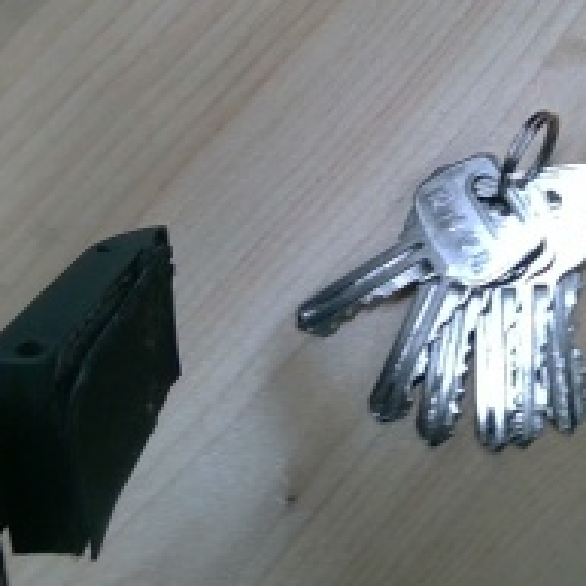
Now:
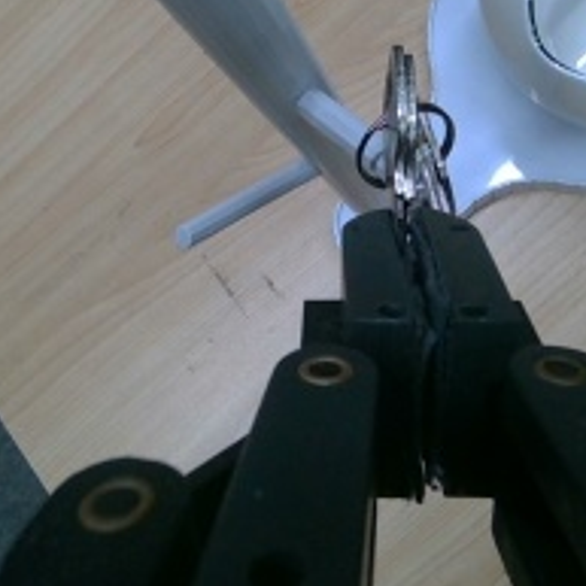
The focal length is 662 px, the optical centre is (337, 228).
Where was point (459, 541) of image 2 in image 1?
[186, 443]
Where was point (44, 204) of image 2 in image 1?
out of view
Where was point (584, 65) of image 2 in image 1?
out of view
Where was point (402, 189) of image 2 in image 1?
moved
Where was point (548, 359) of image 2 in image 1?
on the gripper
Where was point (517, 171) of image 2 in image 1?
out of view
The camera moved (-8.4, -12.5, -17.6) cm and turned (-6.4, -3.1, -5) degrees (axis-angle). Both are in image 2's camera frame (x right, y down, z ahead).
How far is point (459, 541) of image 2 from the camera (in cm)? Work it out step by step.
In image 1: (186, 443)
Lens distortion: small
Corrected for the turn = (186, 443) rotated by (6.4, 3.1, 5) degrees = (213, 350)
Parallax in x = 213 - 459 = -246 px
Pixels from centre = 213 - 337 = -124 px
Depth = (focal length * move right - pixels from centre * move ahead) / parallax = (662 * (-8.4) - (-124) * (-17.6)) / (-246) = (-5560.8 - 2182.4) / (-246) = -7743.2 / (-246) = 31.5 cm
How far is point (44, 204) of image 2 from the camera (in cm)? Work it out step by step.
In image 1: out of view, so can't triangulate
Depth: about 39.1 cm
